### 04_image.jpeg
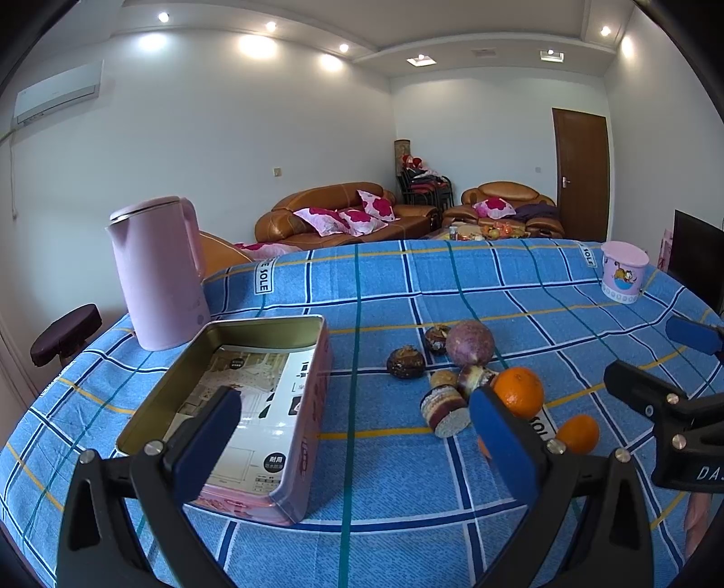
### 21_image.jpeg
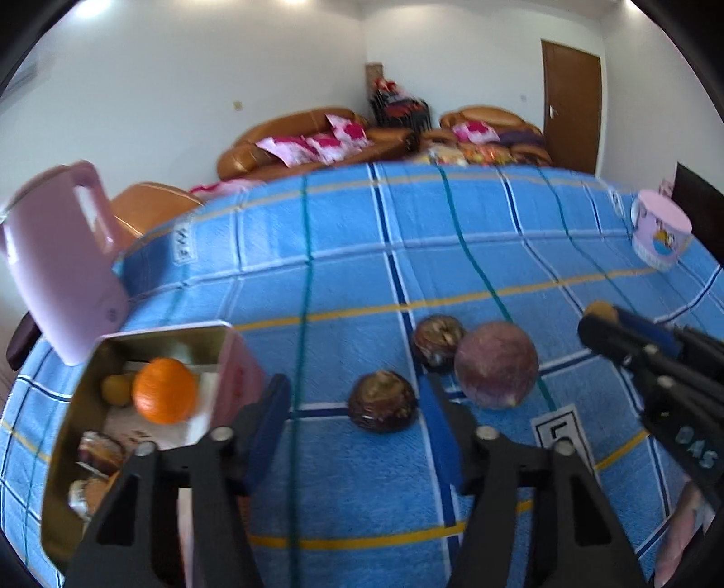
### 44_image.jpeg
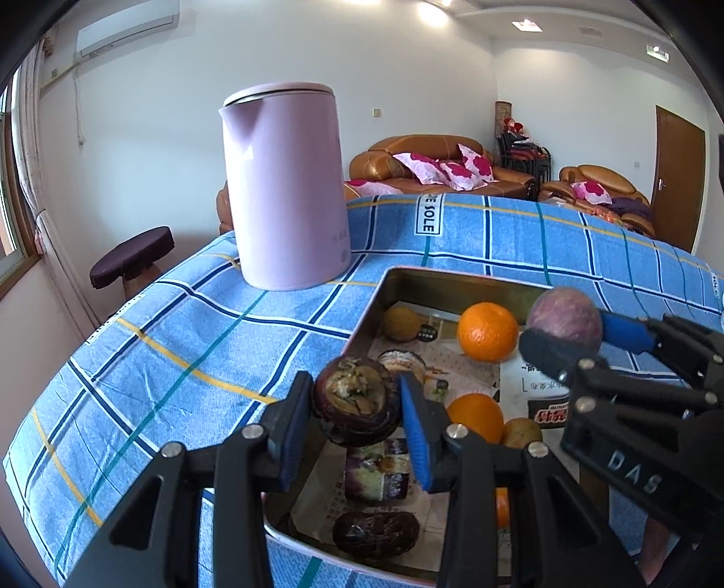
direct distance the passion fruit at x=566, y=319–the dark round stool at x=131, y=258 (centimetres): 165.8
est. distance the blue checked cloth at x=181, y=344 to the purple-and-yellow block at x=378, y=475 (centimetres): 20.6
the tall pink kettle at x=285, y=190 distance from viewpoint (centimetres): 23.6
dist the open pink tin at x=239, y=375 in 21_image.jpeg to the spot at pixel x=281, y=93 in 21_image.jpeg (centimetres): 306.1
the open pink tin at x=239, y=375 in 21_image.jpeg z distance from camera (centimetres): 14.0
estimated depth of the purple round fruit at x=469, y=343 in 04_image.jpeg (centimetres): 23.4
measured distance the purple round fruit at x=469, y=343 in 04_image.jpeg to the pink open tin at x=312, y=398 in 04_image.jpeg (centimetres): 14.4
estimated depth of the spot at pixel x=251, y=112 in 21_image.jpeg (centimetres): 196.0
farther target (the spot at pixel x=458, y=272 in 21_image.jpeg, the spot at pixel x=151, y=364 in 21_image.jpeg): spot at pixel x=458, y=272 in 21_image.jpeg
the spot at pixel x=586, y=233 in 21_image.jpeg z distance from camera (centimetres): 25.6
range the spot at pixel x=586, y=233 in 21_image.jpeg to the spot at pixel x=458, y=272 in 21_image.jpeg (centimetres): 22.2
